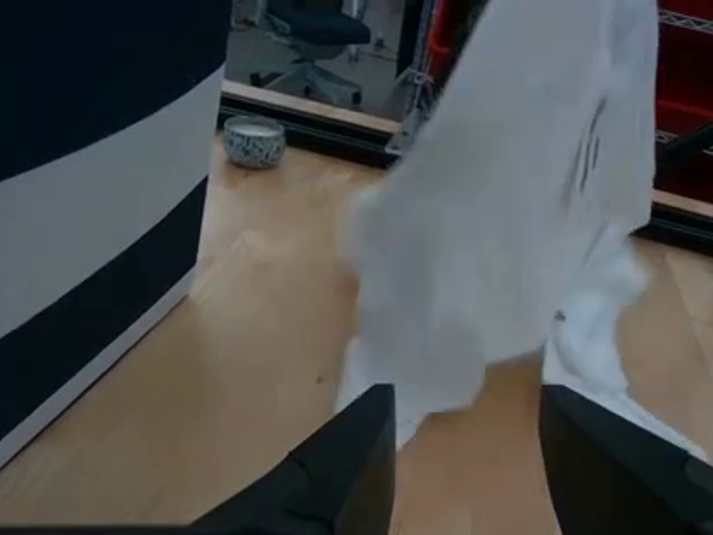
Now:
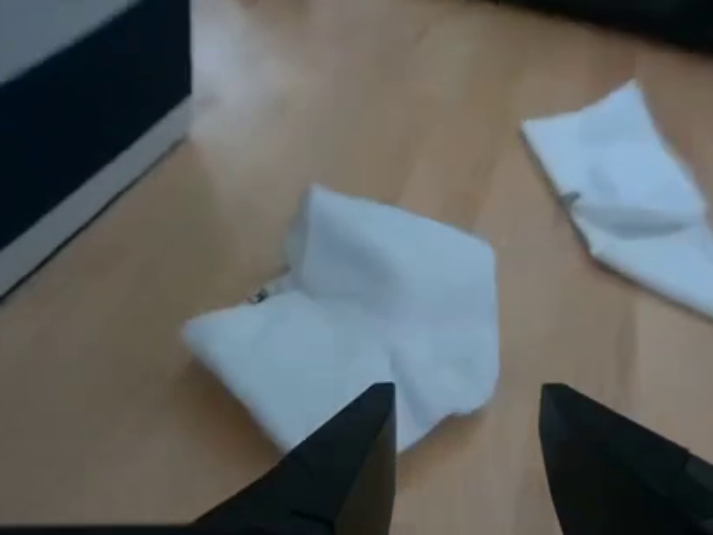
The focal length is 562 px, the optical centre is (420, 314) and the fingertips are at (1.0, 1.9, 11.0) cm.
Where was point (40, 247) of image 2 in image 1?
[71, 393]
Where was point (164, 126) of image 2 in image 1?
[174, 289]
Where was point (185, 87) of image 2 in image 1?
[193, 258]
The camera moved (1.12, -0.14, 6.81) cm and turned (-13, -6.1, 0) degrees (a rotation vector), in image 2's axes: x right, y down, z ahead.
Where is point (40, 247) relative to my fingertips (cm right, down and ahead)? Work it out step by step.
Same point in image 1: (71, 393)
Lens distortion: small
Corrected for the turn = (71, 393) rotated by (13, 6.1, 0) degrees = (151, 264)
Disparity in x = 151 - 40 = 111 px
Pixels from centre = 151 - 420 = -269 px
Depth = (focal length · move right - pixels from centre · move ahead) / disparity = (562 · 1.12 - (-269) · 6.81) / 111 = (629.44 - (-1831.89)) / 111 = 2461.33 / 111 = 22.2 cm
Right of the camera ≈ -15.2 cm
Down from the camera ≈ -2.7 cm
Offset = (right, down, depth) - fingertips = (-15.2, -2.7, 22.2) - (1.0, 1.9, 11.0) = (-16.2, -4.6, 11.2) cm
Between the fingers? no
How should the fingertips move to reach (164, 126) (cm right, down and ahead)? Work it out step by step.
Same point in image 1: (174, 289)
Lens distortion: small
Corrected for the turn = (174, 289) rotated by (13, 6.1, 0) degrees = (235, 161)
Disparity in x = 235 - 164 = 71 px
Pixels from centre = 235 - 420 = -185 px
Depth = (focal length · move right - pixels from centre · move ahead) / disparity = (562 · 1.12 - (-185) · 6.81) / 71 = (629.44 - (-1259.85)) / 71 = 1889.29 / 71 = 26.6 cm
Right of the camera = (x - centre x) · depth / focal length = (164 - 420) · 26.6 / 562 = -12.1 cm
Down from the camera = (y - centre y) · depth / focal length = (126 - 314) · 26.6 / 562 = -8.9 cm
Offset = (right, down, depth) - fingertips = (-12.1, -8.9, 26.6) - (1.0, 1.9, 11.0) = (-13.1, -10.8, 15.6) cm
Between the fingers? no
